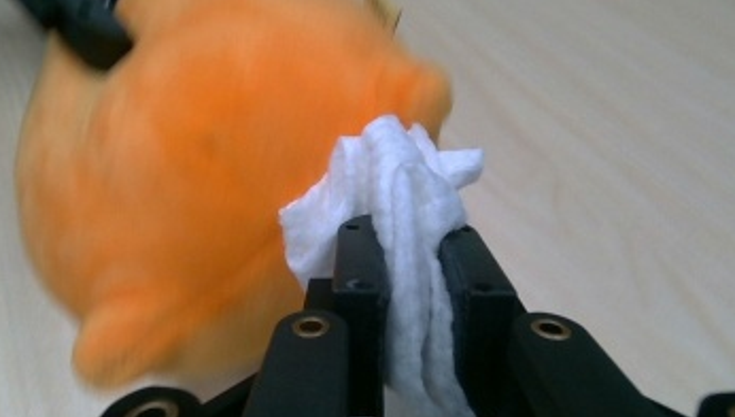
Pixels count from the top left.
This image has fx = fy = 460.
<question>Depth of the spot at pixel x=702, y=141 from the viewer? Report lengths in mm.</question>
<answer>~239 mm.</answer>
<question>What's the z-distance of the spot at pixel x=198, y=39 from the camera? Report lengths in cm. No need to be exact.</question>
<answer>~12 cm.</answer>
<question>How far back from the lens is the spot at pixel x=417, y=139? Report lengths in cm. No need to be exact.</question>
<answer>~11 cm.</answer>
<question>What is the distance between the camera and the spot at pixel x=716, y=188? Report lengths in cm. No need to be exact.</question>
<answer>~22 cm.</answer>
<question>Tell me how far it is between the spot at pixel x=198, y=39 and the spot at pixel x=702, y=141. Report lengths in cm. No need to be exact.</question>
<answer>~25 cm.</answer>
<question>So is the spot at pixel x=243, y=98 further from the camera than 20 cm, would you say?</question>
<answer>No.</answer>
